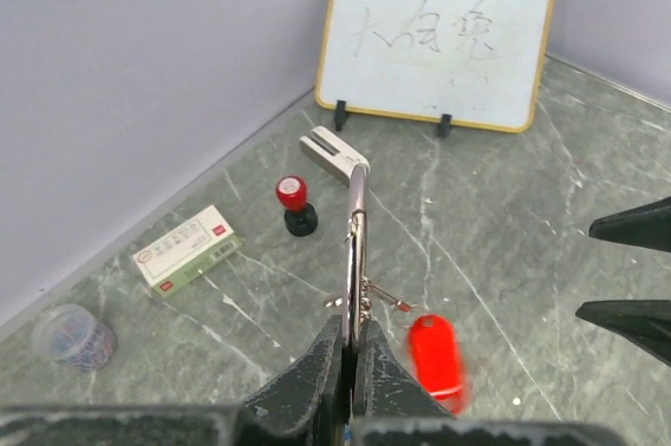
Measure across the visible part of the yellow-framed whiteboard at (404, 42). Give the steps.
Real span ≈ 30.1 cm
Edges: (323, 32), (544, 61)
Span in the image = √((544 − 323)² + (61 − 32)²) = 223 px
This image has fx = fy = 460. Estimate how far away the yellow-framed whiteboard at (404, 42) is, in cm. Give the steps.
Distance = focal length × real span / span in the image = 460 × 30.1 / 223 = 62.1 cm
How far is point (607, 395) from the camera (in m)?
0.459
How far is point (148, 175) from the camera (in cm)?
59.4
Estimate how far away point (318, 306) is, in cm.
52.8
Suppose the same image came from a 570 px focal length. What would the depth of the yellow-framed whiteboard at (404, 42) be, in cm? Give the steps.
Distance = focal length × real span / span in the image = 570 × 30.1 / 223 = 76.9 cm
